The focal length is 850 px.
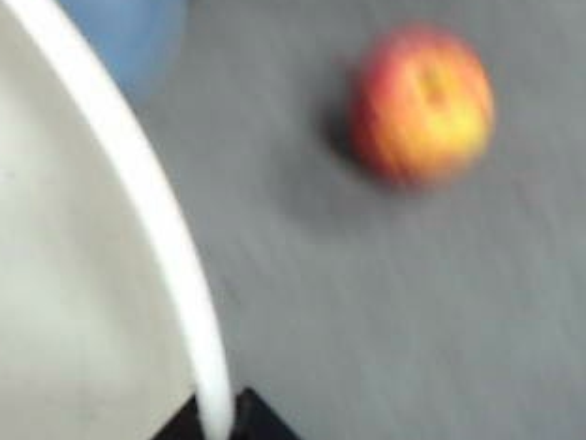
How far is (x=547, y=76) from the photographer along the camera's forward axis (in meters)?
0.535

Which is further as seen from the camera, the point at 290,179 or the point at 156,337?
the point at 290,179

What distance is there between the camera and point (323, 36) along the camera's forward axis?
54.5 cm

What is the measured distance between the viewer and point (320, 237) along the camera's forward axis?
482mm

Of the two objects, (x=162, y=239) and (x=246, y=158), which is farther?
(x=246, y=158)

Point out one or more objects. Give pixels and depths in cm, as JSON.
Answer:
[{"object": "apple", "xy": [421, 104], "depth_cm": 44.9}]

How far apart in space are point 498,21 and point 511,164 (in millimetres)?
103

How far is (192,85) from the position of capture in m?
0.527

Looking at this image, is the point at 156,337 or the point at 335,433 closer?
the point at 156,337

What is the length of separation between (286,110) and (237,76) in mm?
39

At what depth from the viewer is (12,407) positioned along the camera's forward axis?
0.163 metres

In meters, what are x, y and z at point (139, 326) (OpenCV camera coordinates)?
(-0.027, 0.019, 0.146)

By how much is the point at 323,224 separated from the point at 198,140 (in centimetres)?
9.3

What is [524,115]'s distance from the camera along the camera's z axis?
1.713 feet

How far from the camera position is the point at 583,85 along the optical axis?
1.747 feet

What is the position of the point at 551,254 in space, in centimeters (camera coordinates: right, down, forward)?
(14.1, 1.9, 48.2)

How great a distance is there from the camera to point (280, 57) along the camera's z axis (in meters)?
0.538

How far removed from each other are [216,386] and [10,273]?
0.184ft
